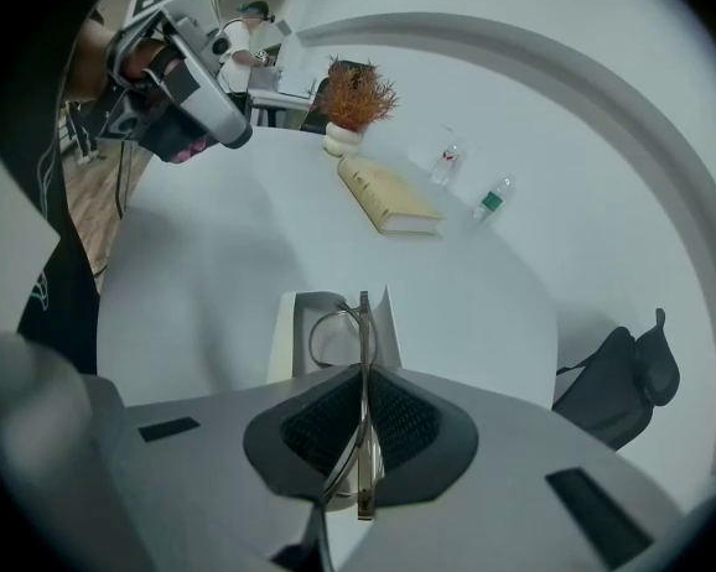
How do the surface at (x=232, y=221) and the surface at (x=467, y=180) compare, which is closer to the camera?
The surface at (x=232, y=221).
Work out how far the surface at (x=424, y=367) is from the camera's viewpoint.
192 mm.
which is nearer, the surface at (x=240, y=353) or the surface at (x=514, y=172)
The surface at (x=240, y=353).
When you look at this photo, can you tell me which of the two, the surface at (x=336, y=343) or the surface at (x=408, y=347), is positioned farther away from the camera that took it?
The surface at (x=408, y=347).
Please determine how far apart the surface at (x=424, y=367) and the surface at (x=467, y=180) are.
833 mm.
